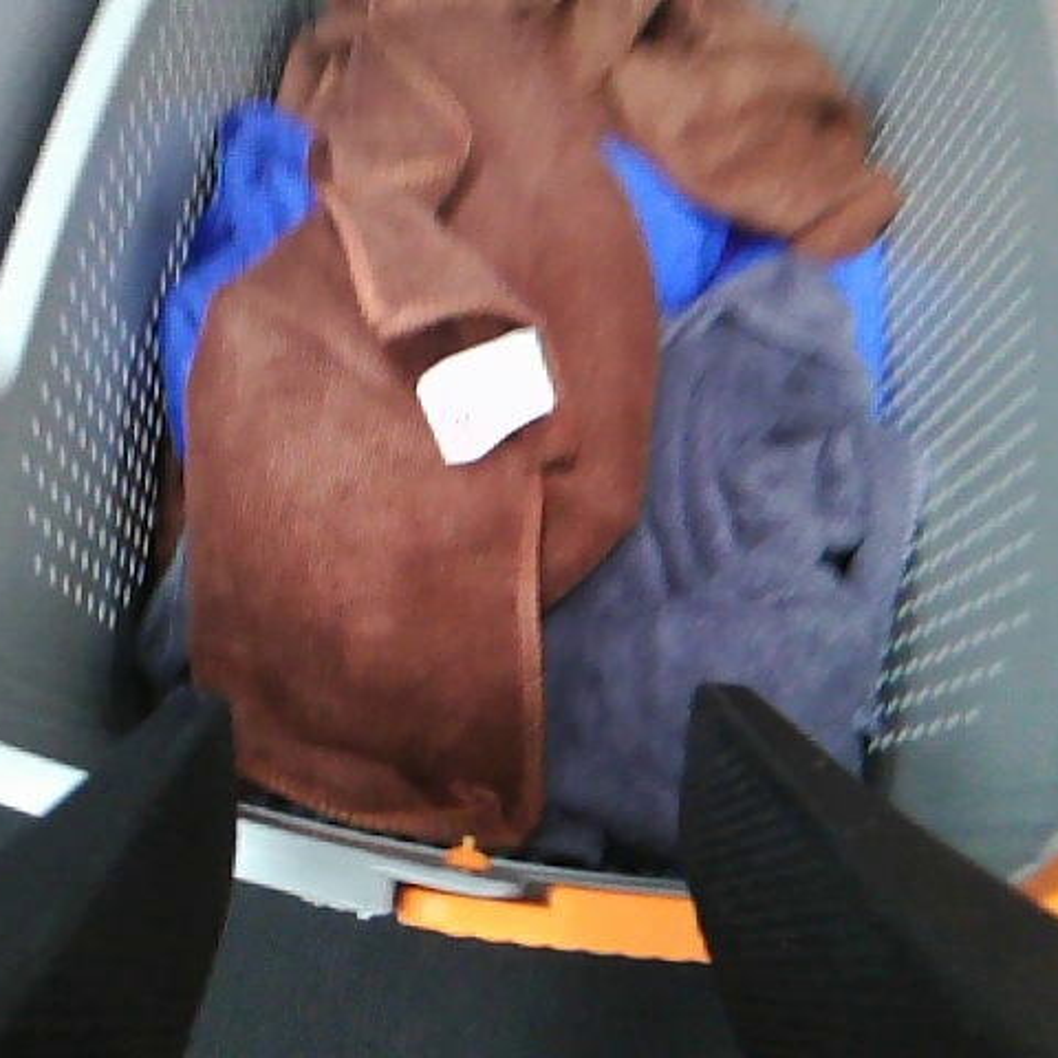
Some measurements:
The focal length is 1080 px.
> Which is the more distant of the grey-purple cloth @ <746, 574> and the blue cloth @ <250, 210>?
the blue cloth
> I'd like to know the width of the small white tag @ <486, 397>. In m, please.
0.036 metres
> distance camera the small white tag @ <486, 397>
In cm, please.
29.0 centimetres
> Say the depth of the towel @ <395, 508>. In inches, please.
11.9 inches
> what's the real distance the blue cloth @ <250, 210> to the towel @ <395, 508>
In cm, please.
13.6 centimetres
